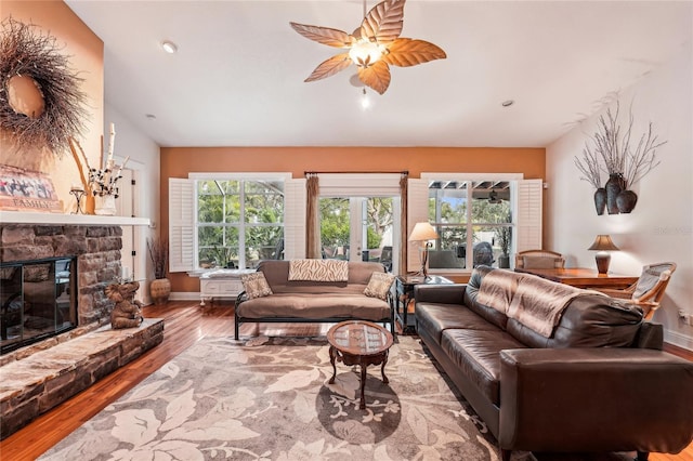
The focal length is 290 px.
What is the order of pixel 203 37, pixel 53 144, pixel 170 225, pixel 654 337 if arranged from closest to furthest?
1. pixel 654 337
2. pixel 53 144
3. pixel 203 37
4. pixel 170 225

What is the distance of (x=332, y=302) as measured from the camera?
3260mm

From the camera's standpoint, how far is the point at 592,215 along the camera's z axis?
4172mm

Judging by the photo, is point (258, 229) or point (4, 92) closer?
point (4, 92)

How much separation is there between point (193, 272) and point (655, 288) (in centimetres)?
618

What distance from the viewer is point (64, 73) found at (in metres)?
2.50

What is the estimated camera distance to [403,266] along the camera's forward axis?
16.3 feet

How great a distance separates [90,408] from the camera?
206cm

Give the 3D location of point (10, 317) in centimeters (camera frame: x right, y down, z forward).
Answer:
(-263, 68, 224)

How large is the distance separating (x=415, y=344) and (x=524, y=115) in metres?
3.59

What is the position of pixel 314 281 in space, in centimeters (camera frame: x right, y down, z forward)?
(-42, 68, 380)

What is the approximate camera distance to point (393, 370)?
258cm

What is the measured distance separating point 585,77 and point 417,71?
6.60 feet

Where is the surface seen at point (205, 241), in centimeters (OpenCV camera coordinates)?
(-259, 21, 526)

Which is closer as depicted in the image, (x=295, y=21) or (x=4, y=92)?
(x=4, y=92)

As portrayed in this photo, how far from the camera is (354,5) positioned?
2.58 m

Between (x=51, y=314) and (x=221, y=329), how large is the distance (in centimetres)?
161

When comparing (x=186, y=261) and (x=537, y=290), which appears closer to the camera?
(x=537, y=290)

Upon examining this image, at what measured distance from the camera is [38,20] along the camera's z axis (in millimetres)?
2363

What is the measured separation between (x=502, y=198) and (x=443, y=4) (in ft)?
11.9

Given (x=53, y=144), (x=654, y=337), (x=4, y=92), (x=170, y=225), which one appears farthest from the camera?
(x=170, y=225)

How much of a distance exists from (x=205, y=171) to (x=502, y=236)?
5.52m

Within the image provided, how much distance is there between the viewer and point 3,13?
6.85 ft
